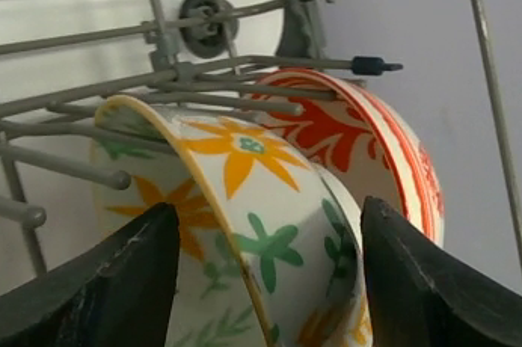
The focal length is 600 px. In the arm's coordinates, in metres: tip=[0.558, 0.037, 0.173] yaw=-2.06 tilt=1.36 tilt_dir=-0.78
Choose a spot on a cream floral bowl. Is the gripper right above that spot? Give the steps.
Cream floral bowl: at (269, 334)
Where the gripper would land: (270, 211)
Gap right in the image ≈ -0.017 m
Gap up in the image ≈ -0.030 m
Image right, in the arm's axes = (cos(yaw), sin(yaw)) = (cos(-2.06), sin(-2.06)) = (-0.470, -0.883)
Image up, in the arm's axes = (-sin(yaw), cos(yaw)) = (0.883, -0.470)
Move = gap right × image right + gap up × image up = -0.017 × (-0.470, -0.883) + (-0.030) × (0.883, -0.470) = (-0.018, 0.029) m
Goal = tip + move = (0.558, 0.037) + (-0.018, 0.029) = (0.540, 0.066) m
Distance to move = √((-0.018)² + 0.029²) = 0.034 m
Lined up (within 0.02 m)? 0.034 ≥ 0.02, so no
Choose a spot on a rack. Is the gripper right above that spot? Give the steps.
Rack: at (216, 83)
Where the gripper would land: (270, 211)
Gap right in the image ≈ 0.059 m, after correcting for the viewing angle (in raw pixels, the point is left of the landing spot)
Gap up in the image ≈ 0.077 m
Image right, in the arm's axes = (cos(yaw), sin(yaw)) = (cos(-2.06), sin(-2.06)) = (-0.470, -0.883)
Image up, in the arm's axes = (-sin(yaw), cos(yaw)) = (0.883, -0.470)
Move = gap right × image right + gap up × image up = 0.059 × (-0.470, -0.883) + 0.077 × (0.883, -0.470) = (0.040, -0.088) m
Goal = tip + move = (0.558, 0.037) + (0.040, -0.088) = (0.598, -0.051) m
Distance to move = √(0.040² + (-0.088)²) = 0.097 m
Lined up (within 0.02 m)? 0.097 ≥ 0.02, so no
